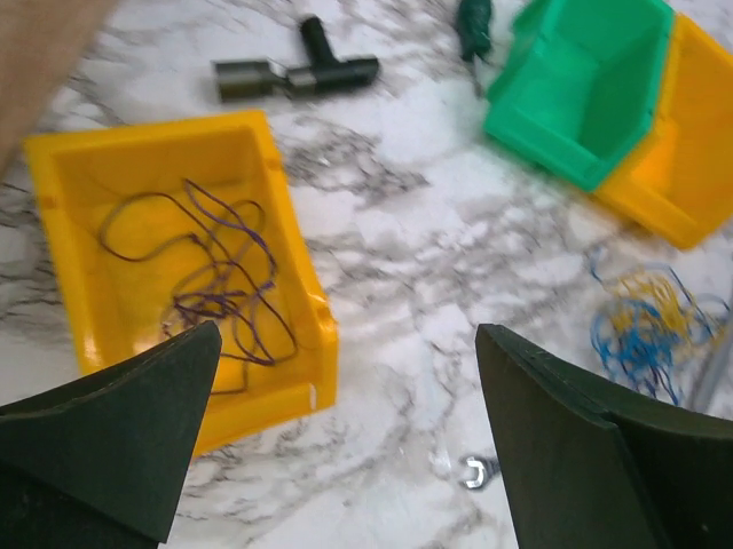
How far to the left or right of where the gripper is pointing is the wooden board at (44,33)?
Left by 0.204 m
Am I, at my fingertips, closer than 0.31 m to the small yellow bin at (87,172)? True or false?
True
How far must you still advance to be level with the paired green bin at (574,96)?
~0.345 m
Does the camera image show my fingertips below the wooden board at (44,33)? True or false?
True
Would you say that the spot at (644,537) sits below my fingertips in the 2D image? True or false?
True
